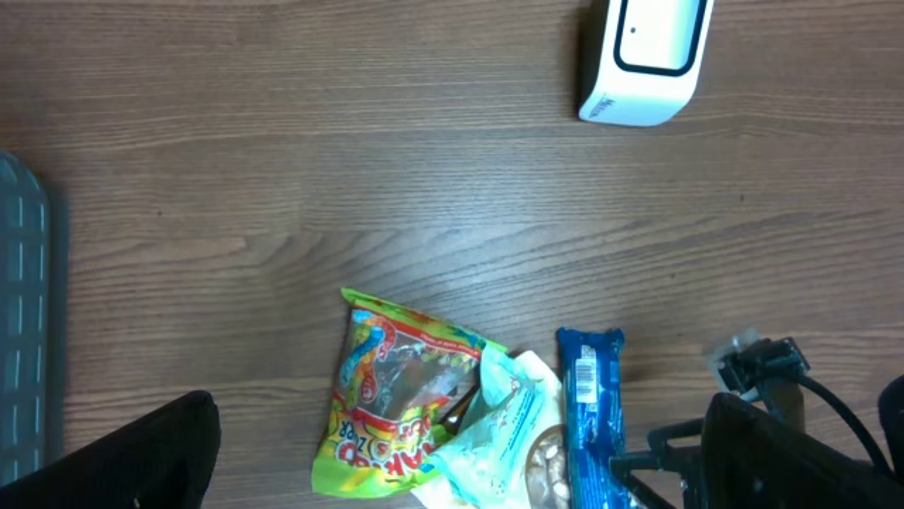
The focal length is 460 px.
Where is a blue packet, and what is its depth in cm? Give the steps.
Location: (588, 348)
Edges: (567, 419), (622, 417)
Apparent size = sqrt((622 - 567)^2 + (419 - 417)^2) = 55 px
Actual size ≈ 4.5 cm
Distance = focal length * actual size / apparent size = 460 * 4.5 / 55 = 37.6 cm
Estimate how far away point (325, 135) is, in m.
0.413
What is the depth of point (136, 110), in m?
0.395
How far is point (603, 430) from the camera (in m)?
0.376
